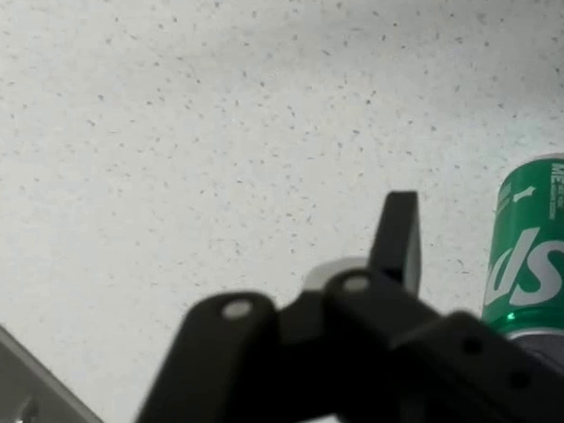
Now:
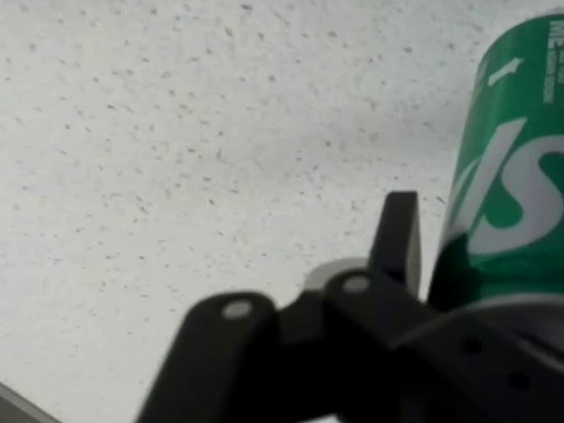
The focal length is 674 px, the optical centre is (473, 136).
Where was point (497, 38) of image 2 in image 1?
[516, 167]
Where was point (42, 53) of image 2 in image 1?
[202, 144]
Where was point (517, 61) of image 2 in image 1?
[532, 188]
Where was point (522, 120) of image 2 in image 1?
[537, 229]
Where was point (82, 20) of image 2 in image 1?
[240, 128]
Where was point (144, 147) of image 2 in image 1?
[254, 209]
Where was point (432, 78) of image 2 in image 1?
[469, 185]
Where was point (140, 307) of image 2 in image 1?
hidden
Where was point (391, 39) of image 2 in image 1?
[447, 159]
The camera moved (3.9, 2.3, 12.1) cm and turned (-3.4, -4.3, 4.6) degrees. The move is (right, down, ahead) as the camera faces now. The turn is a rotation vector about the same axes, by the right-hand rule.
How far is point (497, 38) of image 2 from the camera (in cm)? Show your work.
In image 1: (516, 167)
Lens distortion: small
Without the rotation = (516, 167) rotated by (3.4, 4.3, -4.6) degrees = (568, 121)
Disparity in y = 121 - 38 = 83 px
Pixels from centre = 121 - 136 = -15 px
Depth = (focal length × move down - pixels from centre × move ahead) / disparity = (674 × 2.3 - (-15) × 12.1) / 83 = (1550.2 - (-181.5)) / 83 = 1731.7 / 83 = 20.9 cm
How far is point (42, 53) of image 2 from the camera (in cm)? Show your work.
In image 1: (202, 144)
Lens distortion: small
Without the rotation = (202, 144) rotated by (3.4, 4.3, -4.6) degrees = (259, 123)
Disparity in x = 259 - 42 = 217 px
Pixels from centre = 259 - 473 = -214 px
Depth = (focal length × move right - pixels from centre × move ahead) / disparity = (674 × 3.9 - (-214) × 12.1) / 217 = (2628.6 - (-2589.4)) / 217 = 5218 / 217 = 24.0 cm
